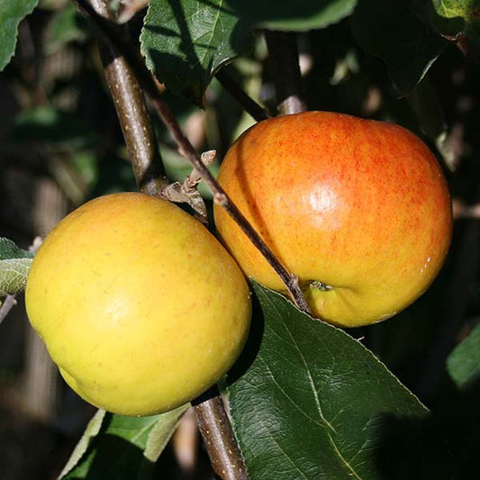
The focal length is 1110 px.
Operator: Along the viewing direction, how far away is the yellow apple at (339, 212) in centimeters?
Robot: roughly 33.1cm
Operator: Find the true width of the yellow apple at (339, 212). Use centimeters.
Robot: roughly 7.3cm
